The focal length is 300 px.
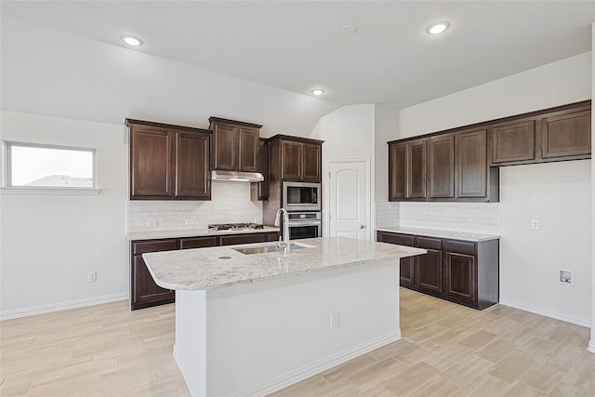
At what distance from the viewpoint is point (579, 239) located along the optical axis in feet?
10.9

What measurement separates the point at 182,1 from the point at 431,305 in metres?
4.31

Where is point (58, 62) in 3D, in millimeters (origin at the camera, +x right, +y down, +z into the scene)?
(-2571, -1458, 3178)

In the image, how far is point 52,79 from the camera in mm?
3338

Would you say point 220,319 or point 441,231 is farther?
point 441,231

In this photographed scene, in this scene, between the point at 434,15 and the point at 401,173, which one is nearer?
the point at 434,15

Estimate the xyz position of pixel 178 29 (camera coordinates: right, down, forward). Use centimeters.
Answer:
(-112, -160, 279)

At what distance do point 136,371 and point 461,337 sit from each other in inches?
119

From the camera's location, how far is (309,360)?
2369 millimetres

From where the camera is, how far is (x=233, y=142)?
458cm

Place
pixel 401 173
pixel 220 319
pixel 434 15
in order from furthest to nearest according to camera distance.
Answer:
pixel 401 173 > pixel 434 15 > pixel 220 319

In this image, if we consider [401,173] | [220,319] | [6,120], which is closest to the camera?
[220,319]

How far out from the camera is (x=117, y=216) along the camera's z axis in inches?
164

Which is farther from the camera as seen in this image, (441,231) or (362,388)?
(441,231)

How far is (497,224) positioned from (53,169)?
5.97m

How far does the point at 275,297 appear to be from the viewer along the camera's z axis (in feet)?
7.24

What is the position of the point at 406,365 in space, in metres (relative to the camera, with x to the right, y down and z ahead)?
(0.92, 1.41, 2.49)

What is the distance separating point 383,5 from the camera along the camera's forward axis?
7.98ft

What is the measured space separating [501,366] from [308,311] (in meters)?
1.69

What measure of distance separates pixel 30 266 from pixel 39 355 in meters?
1.50

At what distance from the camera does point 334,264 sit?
225cm

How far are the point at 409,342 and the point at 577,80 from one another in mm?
3461

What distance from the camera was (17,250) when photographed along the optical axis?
3592 mm
